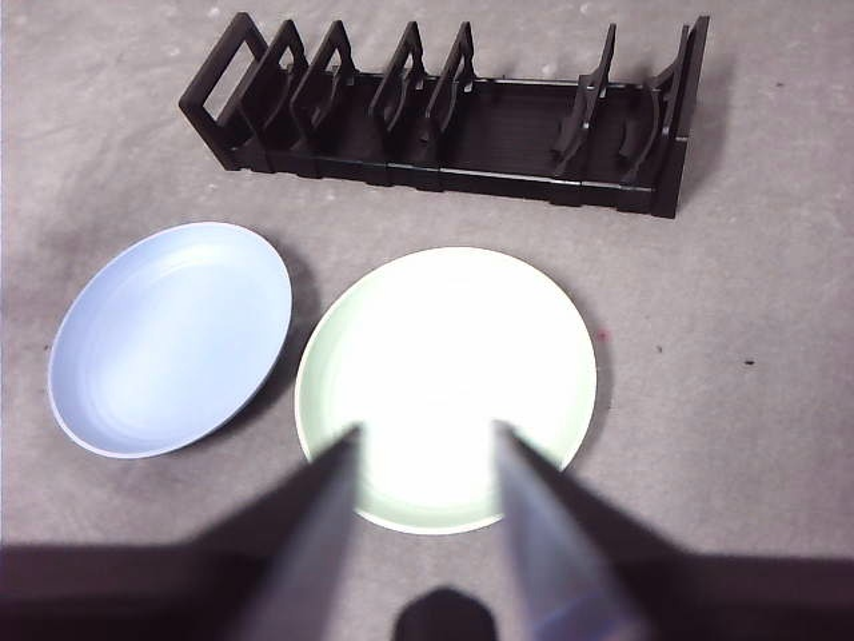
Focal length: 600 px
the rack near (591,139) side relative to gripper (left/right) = right
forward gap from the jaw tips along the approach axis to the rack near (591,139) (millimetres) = 379
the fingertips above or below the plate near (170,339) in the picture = below
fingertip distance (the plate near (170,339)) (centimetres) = 40.9
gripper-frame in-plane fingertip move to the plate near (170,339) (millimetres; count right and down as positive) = [-213, 118]
